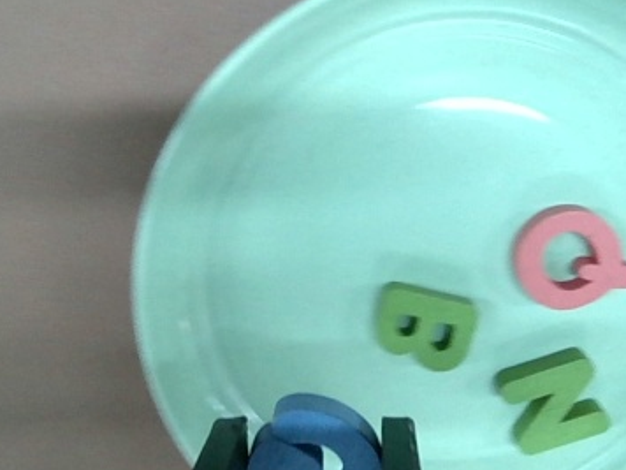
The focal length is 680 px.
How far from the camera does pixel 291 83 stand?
0.198 metres

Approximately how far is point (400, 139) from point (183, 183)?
2.58 inches

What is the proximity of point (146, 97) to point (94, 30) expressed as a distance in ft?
0.083

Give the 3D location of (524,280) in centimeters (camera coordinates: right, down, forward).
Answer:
(6.6, 1.4, 21.0)

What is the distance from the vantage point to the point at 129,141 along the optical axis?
0.714 ft

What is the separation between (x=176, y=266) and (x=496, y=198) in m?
0.100

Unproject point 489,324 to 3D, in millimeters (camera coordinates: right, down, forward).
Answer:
(57, 29, 219)

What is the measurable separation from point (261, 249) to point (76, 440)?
9.9 centimetres

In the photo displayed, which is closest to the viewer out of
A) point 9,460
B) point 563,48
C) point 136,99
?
point 563,48

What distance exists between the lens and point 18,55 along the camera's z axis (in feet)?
0.701

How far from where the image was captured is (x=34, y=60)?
0.701ft

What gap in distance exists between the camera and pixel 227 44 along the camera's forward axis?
20.8 cm

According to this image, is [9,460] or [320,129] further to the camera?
[9,460]

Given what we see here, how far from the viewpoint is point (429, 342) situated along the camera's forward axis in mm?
215

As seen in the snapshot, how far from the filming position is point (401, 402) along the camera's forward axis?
8.94 inches

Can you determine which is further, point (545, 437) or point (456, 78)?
point (545, 437)

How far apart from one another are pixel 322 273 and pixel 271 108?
5.5 cm

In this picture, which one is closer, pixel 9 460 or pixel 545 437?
pixel 545 437

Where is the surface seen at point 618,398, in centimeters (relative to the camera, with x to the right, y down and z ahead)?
(10.1, 5.4, 22.0)

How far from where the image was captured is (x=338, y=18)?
0.607 ft

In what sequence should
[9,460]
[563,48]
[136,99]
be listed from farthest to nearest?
1. [9,460]
2. [136,99]
3. [563,48]

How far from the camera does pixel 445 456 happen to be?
0.756 ft
